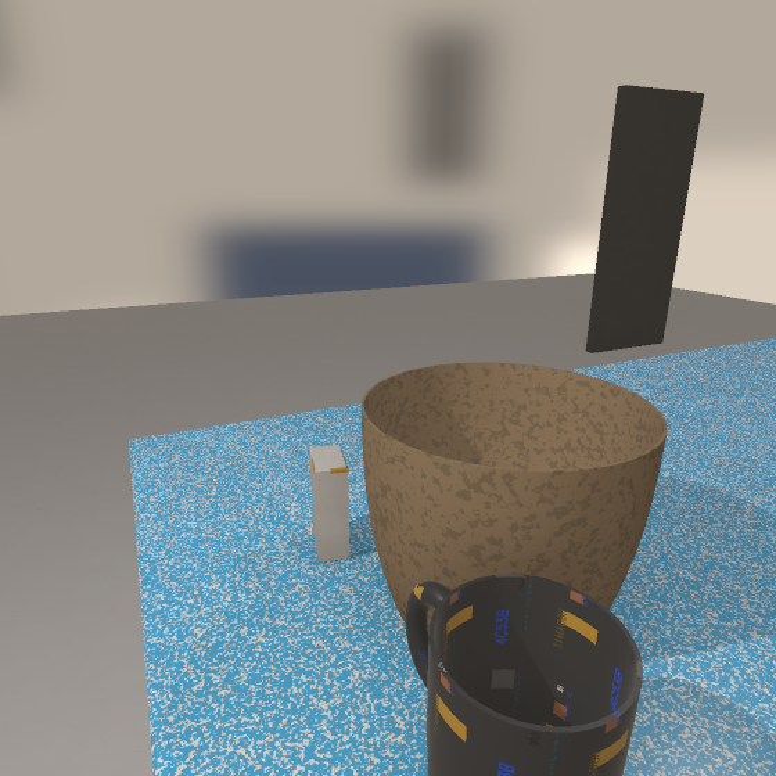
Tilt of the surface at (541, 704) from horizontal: 88°
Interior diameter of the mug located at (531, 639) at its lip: 66mm
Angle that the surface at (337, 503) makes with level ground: 90°
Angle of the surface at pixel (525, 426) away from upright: 4°
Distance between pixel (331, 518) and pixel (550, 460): 146mm
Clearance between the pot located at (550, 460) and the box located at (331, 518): 17mm
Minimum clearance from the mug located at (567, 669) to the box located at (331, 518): 103mm
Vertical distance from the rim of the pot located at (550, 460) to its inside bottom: 115mm
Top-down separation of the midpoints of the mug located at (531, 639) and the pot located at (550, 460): 124mm
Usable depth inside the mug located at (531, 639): 73mm
